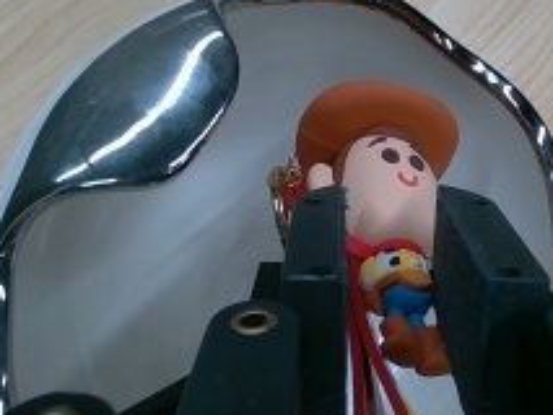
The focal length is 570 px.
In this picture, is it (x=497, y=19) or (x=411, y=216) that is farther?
(x=497, y=19)

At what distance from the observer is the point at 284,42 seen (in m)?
0.136

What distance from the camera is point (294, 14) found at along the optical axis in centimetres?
12.9

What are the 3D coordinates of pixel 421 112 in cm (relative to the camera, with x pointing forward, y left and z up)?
(13.7, -3.6, 2.4)

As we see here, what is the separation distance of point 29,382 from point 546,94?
0.713ft

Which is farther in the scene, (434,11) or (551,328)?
(434,11)

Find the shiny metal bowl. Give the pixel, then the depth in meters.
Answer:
(107, 136), 0.097 meters

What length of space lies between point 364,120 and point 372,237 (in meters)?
0.037

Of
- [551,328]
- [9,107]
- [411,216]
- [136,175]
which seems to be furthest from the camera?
[9,107]

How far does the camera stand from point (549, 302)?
0.073m

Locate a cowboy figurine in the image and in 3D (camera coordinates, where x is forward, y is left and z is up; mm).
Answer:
(382, 213), at (121, -23, -1)

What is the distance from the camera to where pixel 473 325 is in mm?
77

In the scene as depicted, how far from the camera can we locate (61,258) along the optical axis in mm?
106

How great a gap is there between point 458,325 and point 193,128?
54 millimetres

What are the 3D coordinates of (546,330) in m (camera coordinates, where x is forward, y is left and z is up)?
(0.067, -0.034, -0.015)

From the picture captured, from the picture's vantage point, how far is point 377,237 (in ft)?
0.391

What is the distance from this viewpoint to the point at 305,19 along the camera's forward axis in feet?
0.427

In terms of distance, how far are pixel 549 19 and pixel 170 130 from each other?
0.217 metres

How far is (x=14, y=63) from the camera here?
0.254 m
